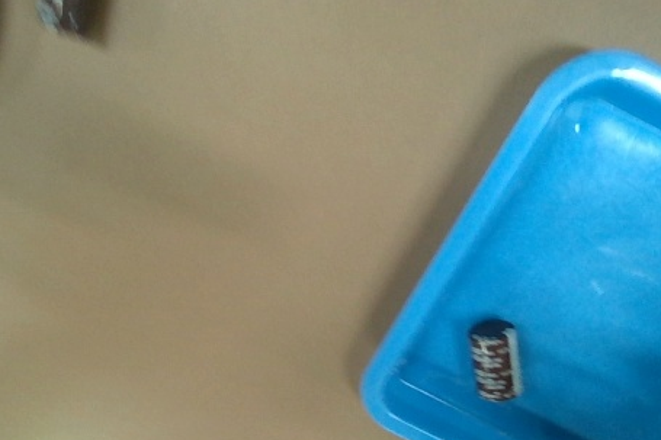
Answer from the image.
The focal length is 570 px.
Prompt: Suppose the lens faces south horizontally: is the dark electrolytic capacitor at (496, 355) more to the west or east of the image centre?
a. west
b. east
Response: a

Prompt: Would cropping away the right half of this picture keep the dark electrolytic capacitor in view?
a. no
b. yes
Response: a

